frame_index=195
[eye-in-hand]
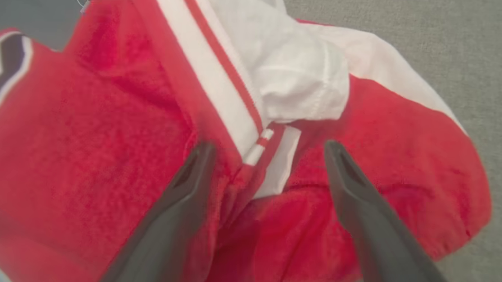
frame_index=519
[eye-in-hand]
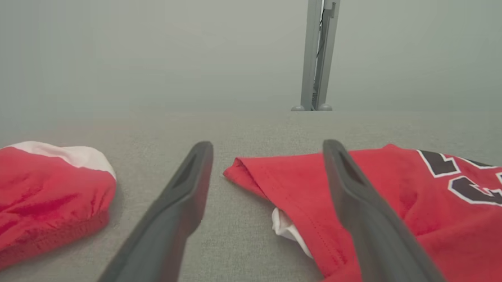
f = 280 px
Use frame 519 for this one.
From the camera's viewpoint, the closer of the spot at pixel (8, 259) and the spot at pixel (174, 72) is the spot at pixel (8, 259).
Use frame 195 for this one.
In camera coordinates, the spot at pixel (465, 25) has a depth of 17.9 cm.
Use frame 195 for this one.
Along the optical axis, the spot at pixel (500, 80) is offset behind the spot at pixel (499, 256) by 3.6 cm.
